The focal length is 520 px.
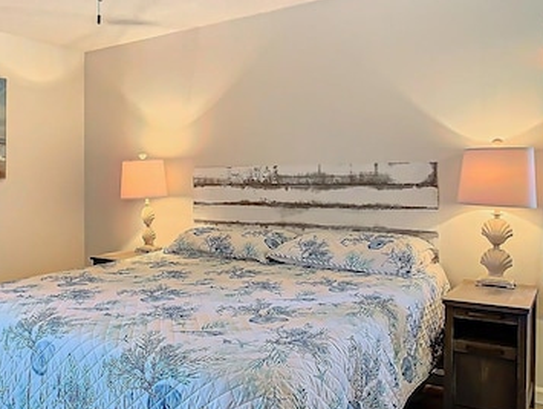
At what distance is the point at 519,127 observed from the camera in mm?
3146

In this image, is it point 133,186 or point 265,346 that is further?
point 133,186

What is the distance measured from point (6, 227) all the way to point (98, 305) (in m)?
2.63

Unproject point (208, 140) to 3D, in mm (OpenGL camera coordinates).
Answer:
(-524, 530, -4255)

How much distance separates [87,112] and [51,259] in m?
1.46

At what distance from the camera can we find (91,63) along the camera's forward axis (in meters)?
4.91

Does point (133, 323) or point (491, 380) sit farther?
point (491, 380)

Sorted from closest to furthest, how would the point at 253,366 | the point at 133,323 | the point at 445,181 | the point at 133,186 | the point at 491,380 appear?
the point at 253,366, the point at 133,323, the point at 491,380, the point at 445,181, the point at 133,186

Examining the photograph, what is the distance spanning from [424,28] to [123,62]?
8.80 ft

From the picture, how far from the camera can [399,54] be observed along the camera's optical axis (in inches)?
136

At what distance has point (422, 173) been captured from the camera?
3402 mm

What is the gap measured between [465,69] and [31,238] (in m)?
3.73

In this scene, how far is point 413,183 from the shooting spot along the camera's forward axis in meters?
3.43

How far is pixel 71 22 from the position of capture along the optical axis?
13.0 ft

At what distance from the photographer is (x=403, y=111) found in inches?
136

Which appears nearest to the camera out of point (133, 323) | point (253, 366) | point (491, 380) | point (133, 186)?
point (253, 366)

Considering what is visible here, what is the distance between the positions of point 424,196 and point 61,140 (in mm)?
3291

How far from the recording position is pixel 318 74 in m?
3.72

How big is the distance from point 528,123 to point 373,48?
104cm

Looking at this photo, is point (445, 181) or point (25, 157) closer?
point (445, 181)

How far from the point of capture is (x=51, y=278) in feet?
8.98

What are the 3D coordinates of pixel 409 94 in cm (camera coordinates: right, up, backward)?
(87, 71, -344)

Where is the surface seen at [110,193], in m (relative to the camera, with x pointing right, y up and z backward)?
(-1.54, 0.10, -4.87)
